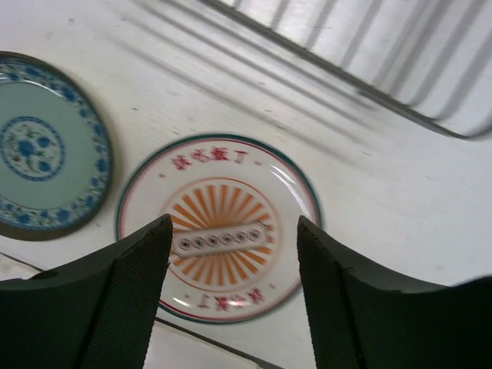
How far ahead, along the approach direction, is the sunburst plate at (219, 181) from the gripper fingers (meters)? Round it. -> 0.09m.
Which direction, left or right, aligns the end effector with the sunburst plate at (219, 181)? -> Left.
